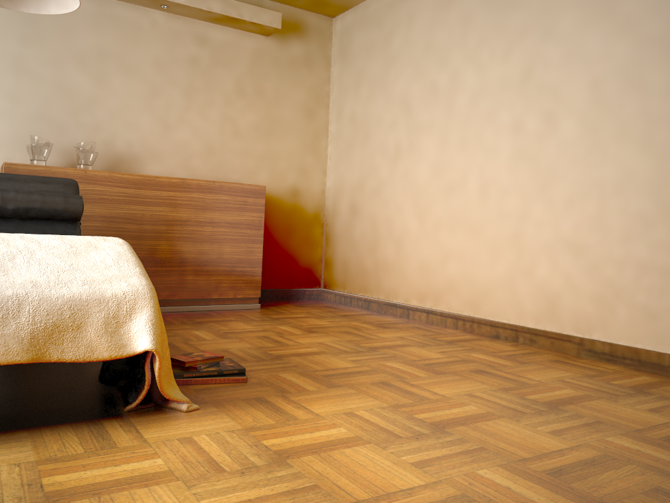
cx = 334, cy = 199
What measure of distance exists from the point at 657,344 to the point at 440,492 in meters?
1.78

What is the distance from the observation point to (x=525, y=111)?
129 inches

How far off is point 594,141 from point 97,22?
3.33m

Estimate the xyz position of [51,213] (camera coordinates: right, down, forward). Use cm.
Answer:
(-137, 7, 279)

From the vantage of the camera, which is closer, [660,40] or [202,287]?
[660,40]

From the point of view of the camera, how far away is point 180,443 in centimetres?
149

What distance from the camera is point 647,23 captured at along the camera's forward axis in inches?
107

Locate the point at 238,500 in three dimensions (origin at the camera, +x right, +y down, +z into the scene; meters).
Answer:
(-0.20, 0.62, 1.19)

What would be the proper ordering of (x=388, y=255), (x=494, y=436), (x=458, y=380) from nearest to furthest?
(x=494, y=436), (x=458, y=380), (x=388, y=255)

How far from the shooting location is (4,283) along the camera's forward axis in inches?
61.7

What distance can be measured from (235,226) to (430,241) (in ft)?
4.47

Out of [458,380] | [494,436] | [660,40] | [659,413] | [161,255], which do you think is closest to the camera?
[494,436]

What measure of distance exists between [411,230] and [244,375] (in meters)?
2.14

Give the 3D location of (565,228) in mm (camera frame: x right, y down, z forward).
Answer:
(1199, 153, 3004)

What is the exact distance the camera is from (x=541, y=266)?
311 centimetres

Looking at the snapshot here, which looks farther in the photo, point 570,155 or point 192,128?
point 192,128

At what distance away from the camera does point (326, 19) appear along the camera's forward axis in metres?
5.09

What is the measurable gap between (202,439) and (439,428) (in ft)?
2.22

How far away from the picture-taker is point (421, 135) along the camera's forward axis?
403cm

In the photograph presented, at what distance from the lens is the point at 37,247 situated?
1.82 m

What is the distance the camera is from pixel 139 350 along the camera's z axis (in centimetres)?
163

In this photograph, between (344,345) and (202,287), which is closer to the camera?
(344,345)

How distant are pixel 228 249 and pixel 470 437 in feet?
8.89
